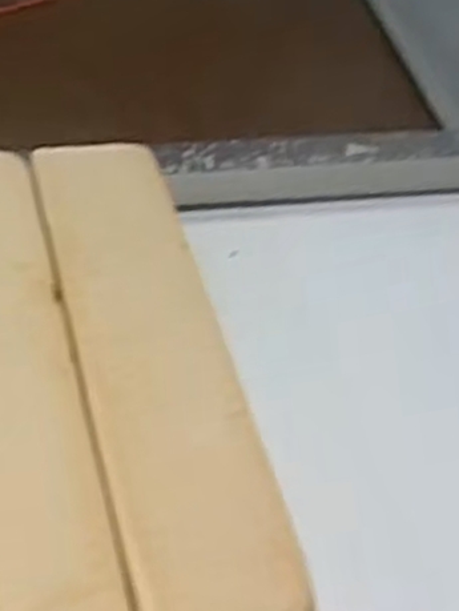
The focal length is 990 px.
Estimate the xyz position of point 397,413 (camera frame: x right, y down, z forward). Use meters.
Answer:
(0.114, 0.074, 0.687)

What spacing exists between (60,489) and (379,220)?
0.388 meters

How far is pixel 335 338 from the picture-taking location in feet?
2.240

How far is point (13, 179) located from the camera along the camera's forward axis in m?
0.610

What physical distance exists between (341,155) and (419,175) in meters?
0.060

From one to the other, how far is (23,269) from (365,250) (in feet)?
0.865

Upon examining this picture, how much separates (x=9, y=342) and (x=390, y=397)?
0.293 metres

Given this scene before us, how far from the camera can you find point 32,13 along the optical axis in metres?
2.799

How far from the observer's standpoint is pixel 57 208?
1.947 feet

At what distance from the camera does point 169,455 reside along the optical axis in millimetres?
450

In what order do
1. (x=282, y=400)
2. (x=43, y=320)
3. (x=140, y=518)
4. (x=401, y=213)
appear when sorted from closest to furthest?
(x=140, y=518), (x=43, y=320), (x=282, y=400), (x=401, y=213)

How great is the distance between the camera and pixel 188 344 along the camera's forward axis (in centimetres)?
50.9

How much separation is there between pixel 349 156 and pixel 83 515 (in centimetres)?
43.6

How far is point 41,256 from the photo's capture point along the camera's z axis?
560 mm

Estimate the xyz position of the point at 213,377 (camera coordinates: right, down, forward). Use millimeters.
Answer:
(-8, 35, 491)

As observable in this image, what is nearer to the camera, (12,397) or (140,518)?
(140,518)

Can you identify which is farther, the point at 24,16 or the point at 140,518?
the point at 24,16

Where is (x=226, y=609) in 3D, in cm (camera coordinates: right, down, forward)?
(0.0, 12.4, 39.4)

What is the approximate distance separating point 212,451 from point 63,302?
133mm

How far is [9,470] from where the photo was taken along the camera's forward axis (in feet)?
1.427

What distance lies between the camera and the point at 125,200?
60.3 centimetres

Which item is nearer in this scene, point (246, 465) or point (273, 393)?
point (246, 465)

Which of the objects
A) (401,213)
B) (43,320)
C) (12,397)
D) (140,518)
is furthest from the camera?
(401,213)
